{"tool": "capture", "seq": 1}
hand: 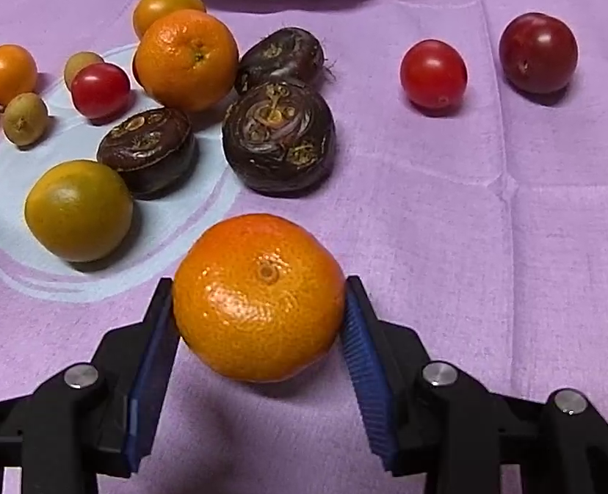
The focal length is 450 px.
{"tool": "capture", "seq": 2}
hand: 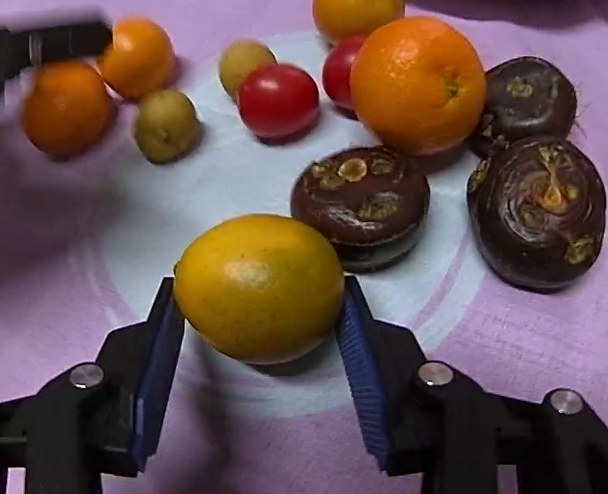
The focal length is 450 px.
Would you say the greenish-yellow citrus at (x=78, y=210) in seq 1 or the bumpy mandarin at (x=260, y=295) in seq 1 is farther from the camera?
The greenish-yellow citrus

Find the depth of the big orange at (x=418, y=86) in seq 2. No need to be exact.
Approx. 5 in

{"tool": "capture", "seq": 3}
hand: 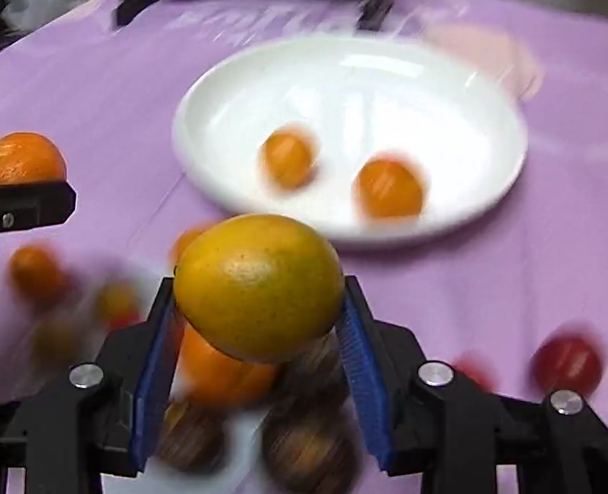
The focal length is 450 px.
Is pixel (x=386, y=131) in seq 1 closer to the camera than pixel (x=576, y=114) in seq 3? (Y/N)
Y

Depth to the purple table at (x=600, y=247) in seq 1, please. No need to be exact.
Approx. 5 in

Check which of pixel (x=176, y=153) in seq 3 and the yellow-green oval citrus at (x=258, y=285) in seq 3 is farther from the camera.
Pixel (x=176, y=153) in seq 3

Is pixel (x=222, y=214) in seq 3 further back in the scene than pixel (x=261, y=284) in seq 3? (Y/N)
Y

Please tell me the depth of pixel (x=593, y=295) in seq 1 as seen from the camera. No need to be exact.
Approx. 5 in

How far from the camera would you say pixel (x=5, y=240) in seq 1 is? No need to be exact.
Approx. 7 in

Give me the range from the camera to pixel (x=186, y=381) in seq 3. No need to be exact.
Approx. 7 in

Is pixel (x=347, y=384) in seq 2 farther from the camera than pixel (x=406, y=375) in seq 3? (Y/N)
Y

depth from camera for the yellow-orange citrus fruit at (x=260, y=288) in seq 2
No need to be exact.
Approx. 4 in

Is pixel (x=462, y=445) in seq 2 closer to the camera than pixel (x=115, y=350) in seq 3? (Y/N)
Y

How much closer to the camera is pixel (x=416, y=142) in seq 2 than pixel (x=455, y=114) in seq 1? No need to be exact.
2 in

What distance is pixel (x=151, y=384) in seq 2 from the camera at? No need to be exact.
Approx. 3 in

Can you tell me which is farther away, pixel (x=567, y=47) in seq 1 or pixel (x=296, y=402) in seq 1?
Pixel (x=567, y=47) in seq 1

